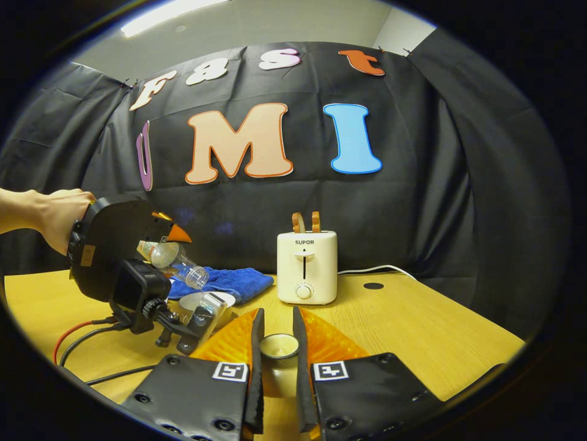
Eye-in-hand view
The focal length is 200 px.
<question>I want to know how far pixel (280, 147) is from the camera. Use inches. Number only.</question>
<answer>22.9</answer>
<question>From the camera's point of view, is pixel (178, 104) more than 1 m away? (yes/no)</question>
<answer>no</answer>
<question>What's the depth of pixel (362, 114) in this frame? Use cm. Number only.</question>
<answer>55.8</answer>
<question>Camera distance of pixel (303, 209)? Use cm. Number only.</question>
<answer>59.9</answer>
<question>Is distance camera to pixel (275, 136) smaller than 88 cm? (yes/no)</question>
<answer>yes</answer>
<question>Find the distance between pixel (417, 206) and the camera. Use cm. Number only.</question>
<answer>54.2</answer>
